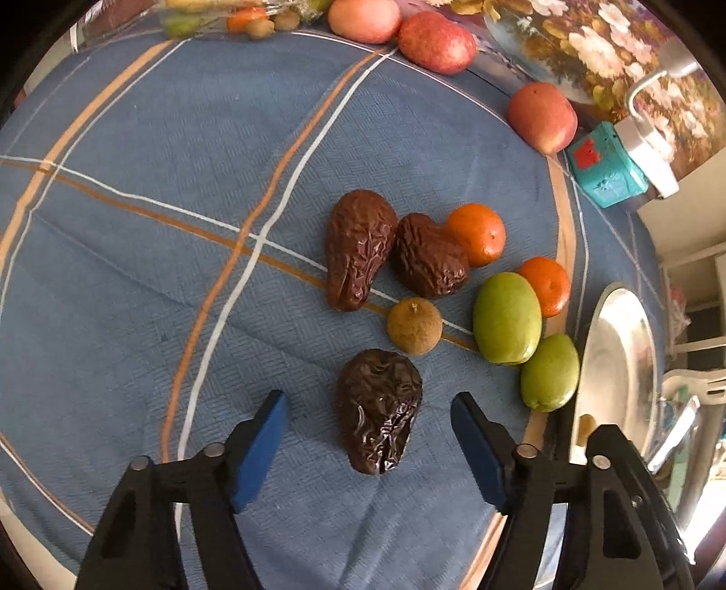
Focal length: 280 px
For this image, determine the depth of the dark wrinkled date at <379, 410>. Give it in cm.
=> I'd say 10 centimeters.
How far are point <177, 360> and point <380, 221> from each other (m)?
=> My estimate is 0.11 meters.
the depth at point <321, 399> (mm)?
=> 122 millimeters or so.
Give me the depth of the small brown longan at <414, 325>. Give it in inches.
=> Its depth is about 5 inches.
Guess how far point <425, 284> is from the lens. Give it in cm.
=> Roughly 12 centimeters.
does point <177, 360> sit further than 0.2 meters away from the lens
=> no
